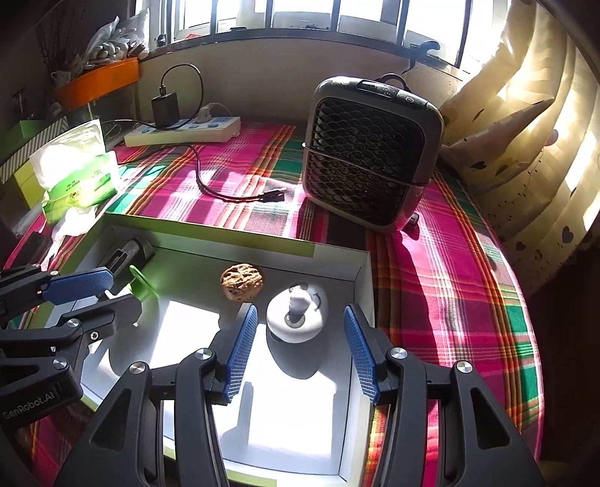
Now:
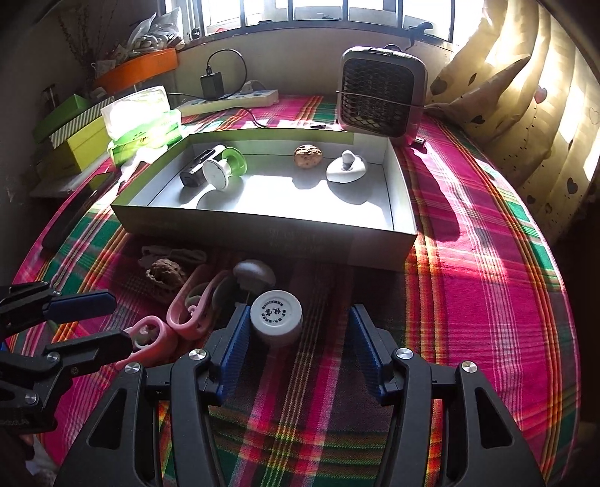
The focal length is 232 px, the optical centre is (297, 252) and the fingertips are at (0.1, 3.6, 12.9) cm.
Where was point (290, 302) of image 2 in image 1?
out of view
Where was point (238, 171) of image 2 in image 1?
[151, 292]
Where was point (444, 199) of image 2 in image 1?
[431, 339]
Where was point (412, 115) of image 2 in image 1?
[409, 198]
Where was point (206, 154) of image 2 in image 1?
[117, 258]
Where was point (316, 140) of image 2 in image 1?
[260, 248]
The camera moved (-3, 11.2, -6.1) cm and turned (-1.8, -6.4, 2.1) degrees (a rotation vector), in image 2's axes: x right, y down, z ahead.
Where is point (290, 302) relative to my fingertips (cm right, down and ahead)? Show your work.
Same point in image 1: out of view, so can't triangulate
Estimated depth ≈ 11.6 cm
Right of the camera = (x − centre x) × depth / focal length = (290 − 297) × 11.6 / 232 = -0.4 cm
Down from the camera = (y − centre y) × depth / focal length = (302 − 252) × 11.6 / 232 = 2.5 cm
Offset = (right, down, depth) − fingertips = (-0.4, 2.5, 11.6) − (0.1, 3.6, 12.9) = (-0.5, -1.1, -1.3) cm
Is that point where the fingertips would close? maybe
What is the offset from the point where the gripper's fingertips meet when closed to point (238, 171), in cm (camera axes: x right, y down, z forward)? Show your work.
Same point in image 1: (151, 292)
Lens distortion: too large to triangulate
Estimated depth ≈ 21.1 cm
Right of the camera ≈ -5.8 cm
Down from the camera ≈ -7.9 cm
Offset = (right, down, depth) − fingertips = (-5.8, -7.9, 21.1) − (0.1, 3.6, 12.9) = (-5.9, -11.5, 8.2) cm
Is that point where the fingertips would close? no
